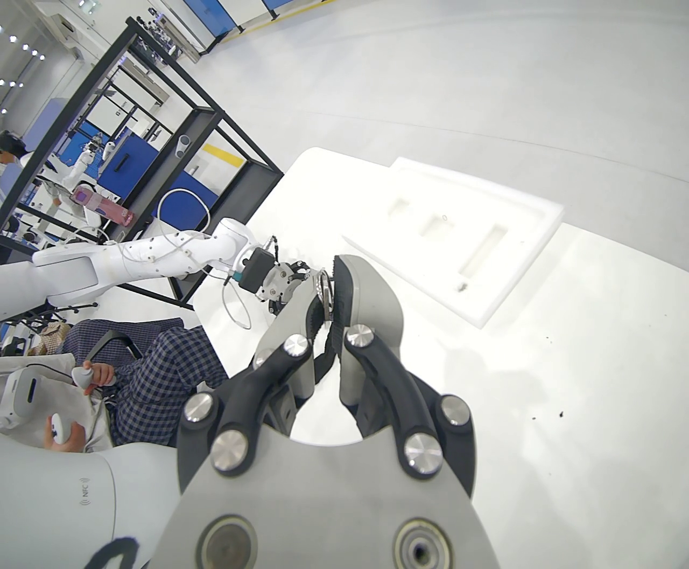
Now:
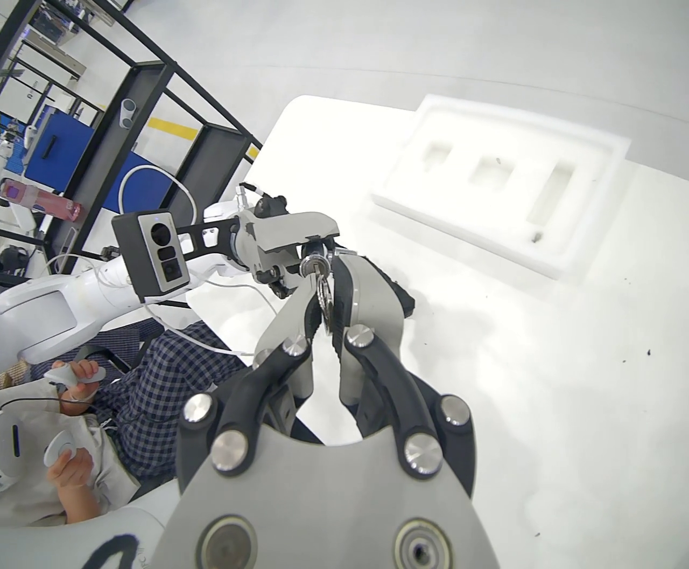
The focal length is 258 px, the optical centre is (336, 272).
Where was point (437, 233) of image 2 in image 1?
[391, 274]
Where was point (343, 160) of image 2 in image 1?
[332, 204]
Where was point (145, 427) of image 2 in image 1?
[136, 407]
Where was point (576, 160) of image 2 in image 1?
[510, 222]
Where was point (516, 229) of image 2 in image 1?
[447, 278]
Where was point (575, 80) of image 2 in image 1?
[592, 142]
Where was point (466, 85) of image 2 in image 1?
[484, 142]
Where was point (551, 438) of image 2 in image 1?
hidden
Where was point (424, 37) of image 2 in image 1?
[452, 97]
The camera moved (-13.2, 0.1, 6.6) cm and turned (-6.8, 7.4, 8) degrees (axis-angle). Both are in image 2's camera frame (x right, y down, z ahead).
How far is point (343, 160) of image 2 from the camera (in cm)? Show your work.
In image 1: (332, 204)
Lens distortion: small
With the camera's turn undone = (332, 204) rotated by (6.8, -7.4, -8) degrees = (285, 173)
Parallax in x = 285 - 343 = -58 px
Pixels from centre = 285 - 336 = -51 px
Depth = (focal length * move right - pixels from centre * move ahead) / parallax = (258 * (-13.2) - (-51) * 6.6) / (-58) = (-3405.6 - (-336.6)) / (-58) = -3069 / (-58) = 52.9 cm
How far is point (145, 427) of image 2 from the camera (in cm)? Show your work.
In image 1: (136, 407)
Lens distortion: too large to triangulate
Estimated depth ≈ 60.3 cm
